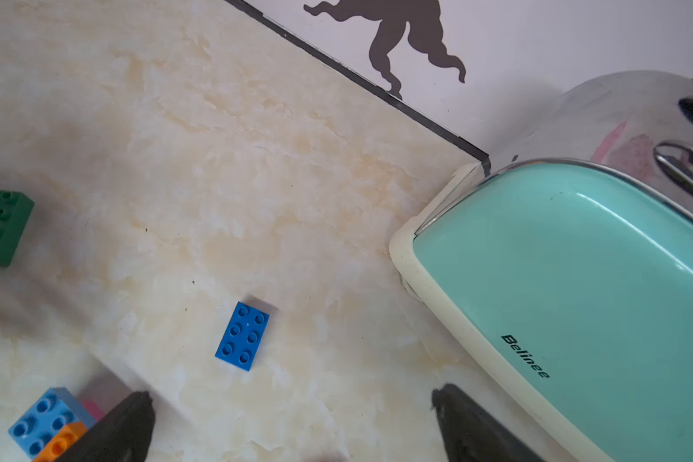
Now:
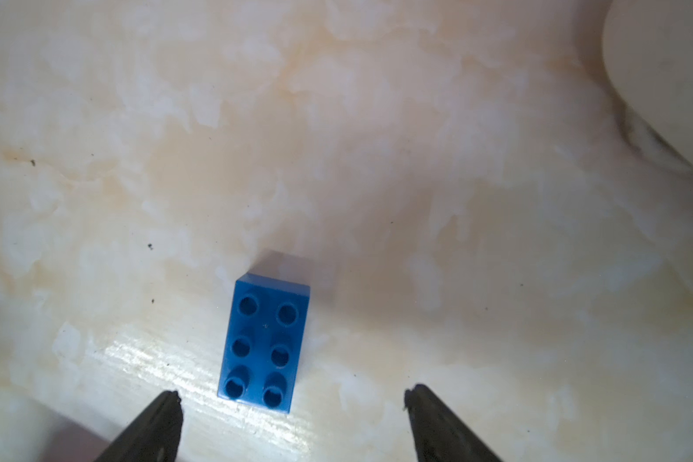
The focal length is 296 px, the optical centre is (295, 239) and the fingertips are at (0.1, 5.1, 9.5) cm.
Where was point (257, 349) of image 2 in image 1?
[241, 333]
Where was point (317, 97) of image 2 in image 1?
[286, 238]
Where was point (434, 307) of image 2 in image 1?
[324, 339]
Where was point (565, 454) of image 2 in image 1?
[379, 431]
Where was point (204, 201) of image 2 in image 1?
[227, 268]
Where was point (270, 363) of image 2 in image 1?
[246, 341]
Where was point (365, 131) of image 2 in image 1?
[304, 256]
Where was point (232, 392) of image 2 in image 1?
[224, 353]
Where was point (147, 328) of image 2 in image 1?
[178, 323]
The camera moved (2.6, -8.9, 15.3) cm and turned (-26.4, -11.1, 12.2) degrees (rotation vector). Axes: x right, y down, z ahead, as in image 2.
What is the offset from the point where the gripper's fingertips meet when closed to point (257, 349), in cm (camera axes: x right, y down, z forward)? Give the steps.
Match in image 1: (241, 333)
Lens distortion: small
Without the rotation = (241, 333) rotated by (26.4, 11.1, -12.2) degrees = (306, 196)
Shift in y = 196 - 349 = -153 px
Pixels from centre = 196 - 239 = -43 px
Depth = (focal length * move down - pixels from centre * move ahead) / shift = (296 * (-8.9) - (-43) * 15.3) / (-153) = (-2634.4 - (-657.9)) / (-153) = -1976.5 / (-153) = 12.9 cm
Right of the camera ~ -1.6 cm
Down from the camera ~ 4.5 cm
From the fingertips = (right, down, depth) - fingertips = (-1.6, 4.5, 12.9) - (0.1, 5.1, 9.5) = (-1.7, -0.6, 3.4) cm
Would closing now pinch that exact spot? no
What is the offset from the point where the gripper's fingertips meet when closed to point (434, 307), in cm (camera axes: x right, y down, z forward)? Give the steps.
Match in image 1: (324, 339)
Lens distortion: small
Without the rotation = (324, 339) rotated by (26.4, 11.1, -12.2) degrees = (388, 186)
Shift in y = 186 - 307 = -121 px
Pixels from centre = 186 - 239 = -53 px
Depth = (focal length * move down - pixels from centre * move ahead) / shift = (296 * (-8.9) - (-53) * 15.3) / (-121) = (-2634.4 - (-810.9)) / (-121) = -1823.5 / (-121) = 15.1 cm
Right of the camera ~ 7.1 cm
Down from the camera ~ 3.2 cm
From the fingertips = (right, down, depth) - fingertips = (7.1, 3.2, 15.1) - (0.1, 5.1, 9.5) = (7.0, -1.9, 5.6) cm
Would closing now pinch that exact spot? no
